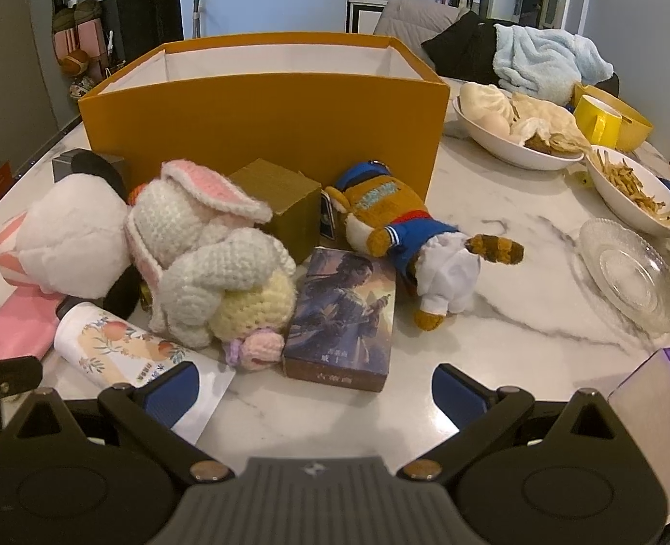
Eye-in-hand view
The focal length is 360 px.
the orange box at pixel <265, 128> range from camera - 251 mm
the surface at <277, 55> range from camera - 388 mm
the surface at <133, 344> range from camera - 183 mm
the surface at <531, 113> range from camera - 430 mm
